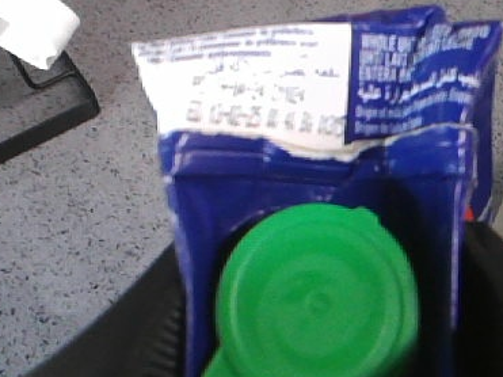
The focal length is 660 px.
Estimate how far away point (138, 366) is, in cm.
7.5
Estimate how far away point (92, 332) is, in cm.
8.2
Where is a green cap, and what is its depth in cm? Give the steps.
Position in the image: (315, 327)
Edge pixels: (215, 311), (414, 349)
Size in the image = sqrt((414 - 215)^2 + (349 - 311)^2) = 203 px
True size: about 2.7 cm
Distance from the camera = focal length * true size / size in the image = 660 * 2.7 / 203 = 8.8 cm
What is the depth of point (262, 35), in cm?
10.0
